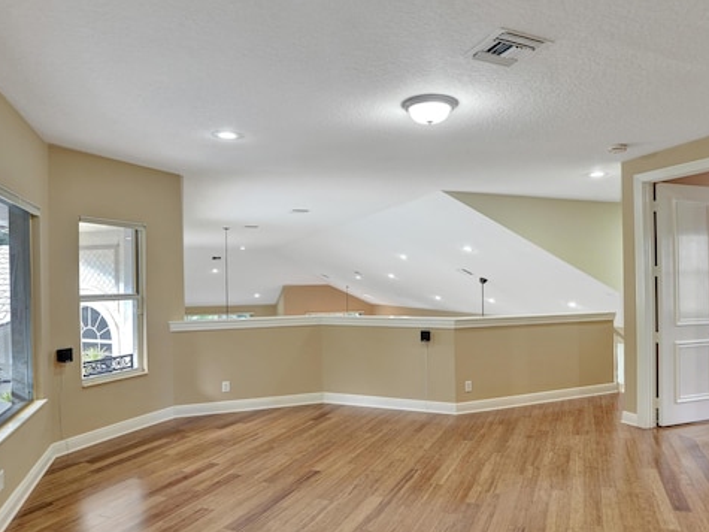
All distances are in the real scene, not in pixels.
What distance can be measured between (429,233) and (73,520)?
584cm

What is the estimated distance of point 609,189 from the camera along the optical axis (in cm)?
578

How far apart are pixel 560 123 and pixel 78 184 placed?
386cm

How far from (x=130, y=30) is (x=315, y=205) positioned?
4.77 metres

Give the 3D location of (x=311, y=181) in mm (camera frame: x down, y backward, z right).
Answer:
(-903, -5477, -453)

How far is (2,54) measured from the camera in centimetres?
256

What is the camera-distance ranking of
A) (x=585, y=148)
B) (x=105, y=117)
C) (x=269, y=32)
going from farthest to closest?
(x=585, y=148) → (x=105, y=117) → (x=269, y=32)

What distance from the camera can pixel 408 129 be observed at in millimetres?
3671

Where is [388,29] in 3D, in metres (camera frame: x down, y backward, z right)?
(-1.03, -2.22, 0.15)

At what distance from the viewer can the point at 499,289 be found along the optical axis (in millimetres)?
9256

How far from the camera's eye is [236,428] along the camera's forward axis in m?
4.76

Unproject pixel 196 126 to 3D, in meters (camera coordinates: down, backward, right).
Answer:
(-0.97, -3.62, -1.09)

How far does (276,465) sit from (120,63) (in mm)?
2815

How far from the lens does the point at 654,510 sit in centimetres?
280

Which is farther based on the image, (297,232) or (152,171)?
(297,232)

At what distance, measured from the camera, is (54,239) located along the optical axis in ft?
13.7

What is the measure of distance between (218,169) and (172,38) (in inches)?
105

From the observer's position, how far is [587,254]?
6.61 m

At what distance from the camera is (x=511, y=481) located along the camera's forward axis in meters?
3.32

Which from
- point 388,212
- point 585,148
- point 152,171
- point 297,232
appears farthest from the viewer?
point 297,232

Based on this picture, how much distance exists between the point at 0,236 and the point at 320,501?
257 centimetres

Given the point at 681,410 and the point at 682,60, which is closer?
the point at 682,60
